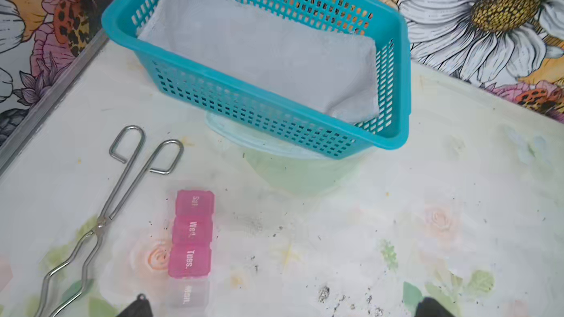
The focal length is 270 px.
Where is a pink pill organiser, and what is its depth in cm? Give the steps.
Pixel: (190, 234)
Opposite edges: (172, 233), (212, 235)
Span in the image = √((212 − 172)² + (235 − 233)²) = 40 px
Physical span ≈ 4.1 cm
Depth = focal length × physical span / span in the image = 270 × 4.1 / 40 = 27.7 cm
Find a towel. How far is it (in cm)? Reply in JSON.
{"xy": [255, 49], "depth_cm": 39.4}
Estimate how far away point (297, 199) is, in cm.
36.0
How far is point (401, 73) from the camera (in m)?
0.37
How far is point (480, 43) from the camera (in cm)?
54.9
